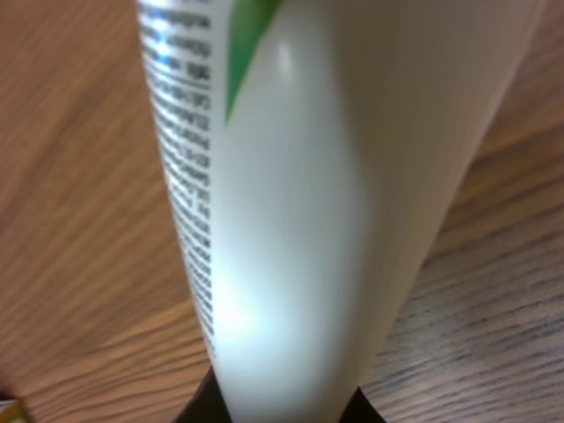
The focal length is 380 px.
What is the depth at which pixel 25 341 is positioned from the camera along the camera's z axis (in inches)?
10.02

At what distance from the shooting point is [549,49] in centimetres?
12.5

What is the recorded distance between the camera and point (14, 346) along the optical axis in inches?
10.23

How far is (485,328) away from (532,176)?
0.207 ft

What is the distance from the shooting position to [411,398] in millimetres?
173

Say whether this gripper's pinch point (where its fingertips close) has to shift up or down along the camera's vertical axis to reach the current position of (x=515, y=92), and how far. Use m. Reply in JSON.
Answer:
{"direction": "up", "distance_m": 0.076}

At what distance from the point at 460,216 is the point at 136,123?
0.150 meters

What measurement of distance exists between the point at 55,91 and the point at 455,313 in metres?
0.217

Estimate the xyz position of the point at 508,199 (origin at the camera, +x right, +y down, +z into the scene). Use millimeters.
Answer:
(83, -5, 140)

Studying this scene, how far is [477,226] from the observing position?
146mm

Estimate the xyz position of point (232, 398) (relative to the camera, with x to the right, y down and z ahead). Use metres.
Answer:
(-0.008, 0.030, 0.060)

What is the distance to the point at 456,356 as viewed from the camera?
161 millimetres

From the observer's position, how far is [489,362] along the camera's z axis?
0.518 feet

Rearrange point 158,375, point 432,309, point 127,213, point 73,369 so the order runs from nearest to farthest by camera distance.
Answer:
1. point 432,309
2. point 127,213
3. point 158,375
4. point 73,369

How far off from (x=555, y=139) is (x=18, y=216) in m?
0.272

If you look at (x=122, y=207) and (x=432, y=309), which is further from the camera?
(x=122, y=207)

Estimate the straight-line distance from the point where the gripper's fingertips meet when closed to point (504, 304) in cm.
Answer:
10.5

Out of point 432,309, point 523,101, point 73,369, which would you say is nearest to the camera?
point 523,101

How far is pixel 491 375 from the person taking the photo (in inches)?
6.25

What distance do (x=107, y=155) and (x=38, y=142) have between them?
47 millimetres

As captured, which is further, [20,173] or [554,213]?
[20,173]

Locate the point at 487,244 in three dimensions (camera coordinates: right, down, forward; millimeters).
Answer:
(79, 13, 147)

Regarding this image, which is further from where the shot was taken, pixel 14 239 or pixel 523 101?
pixel 14 239

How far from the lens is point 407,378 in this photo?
0.171 m

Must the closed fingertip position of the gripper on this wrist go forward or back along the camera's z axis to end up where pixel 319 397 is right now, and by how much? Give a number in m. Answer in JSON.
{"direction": "back", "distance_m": 0.034}

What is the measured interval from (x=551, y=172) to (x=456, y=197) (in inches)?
1.26

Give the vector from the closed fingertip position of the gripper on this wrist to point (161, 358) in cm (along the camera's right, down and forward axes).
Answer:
(-6.8, 5.0, 12.3)
